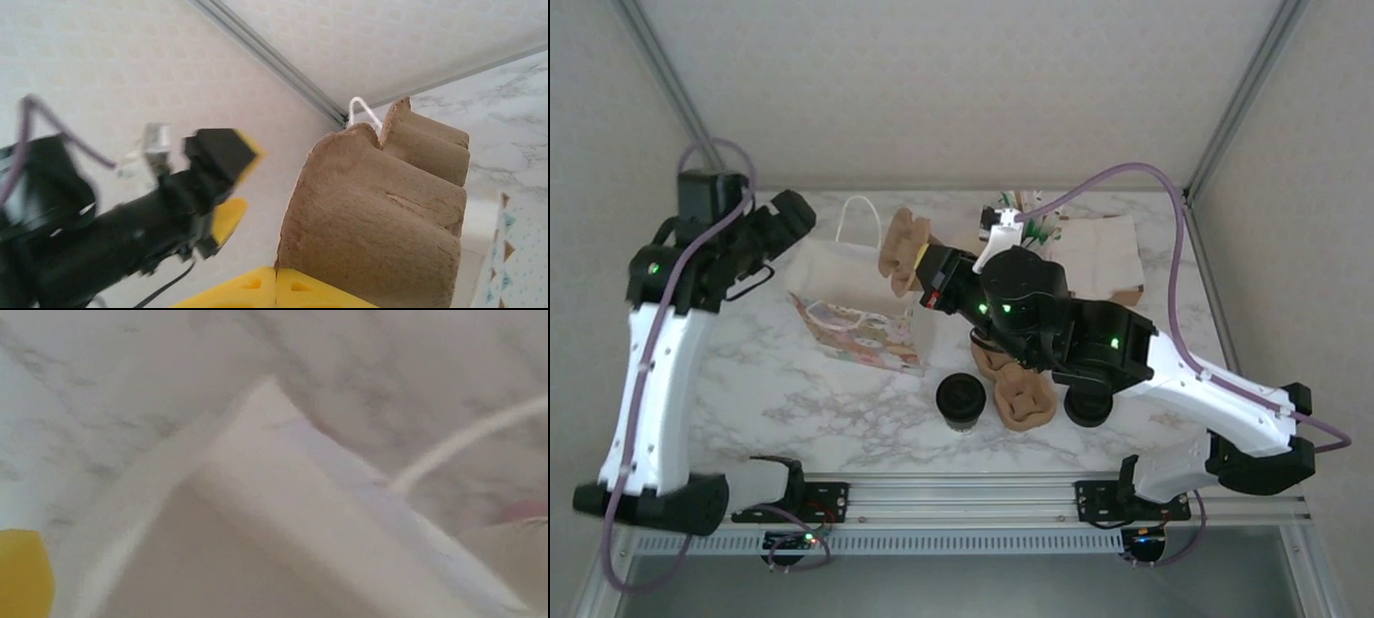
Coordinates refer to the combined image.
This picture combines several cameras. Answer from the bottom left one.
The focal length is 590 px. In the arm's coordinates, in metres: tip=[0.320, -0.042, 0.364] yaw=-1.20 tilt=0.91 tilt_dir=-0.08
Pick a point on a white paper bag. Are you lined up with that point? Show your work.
White paper bag: pixel (294, 580)
Where the gripper would land if it went straight down: (69, 550)
Gap right in the picture ≈ 0.168 m
Gap up in the picture ≈ -0.019 m
Picture right, in the arm's axes = (cos(yaw), sin(yaw)) = (cos(-1.20), sin(-1.20)) = (0.362, -0.932)
Picture up, in the arm's axes = (-sin(yaw), cos(yaw)) = (0.932, 0.362)
Move = gap right × picture right + gap up × picture up = 0.168 × (0.362, -0.932) + (-0.019) × (0.932, 0.362) = (0.043, -0.163) m
Target = tip + move = (0.320, -0.042) + (0.043, -0.163) = (0.363, -0.205) m
Length of the move = √(0.043² + (-0.163)²) = 0.169 m
Lined up (within 0.02 m)? 0.169 ≥ 0.02, so no
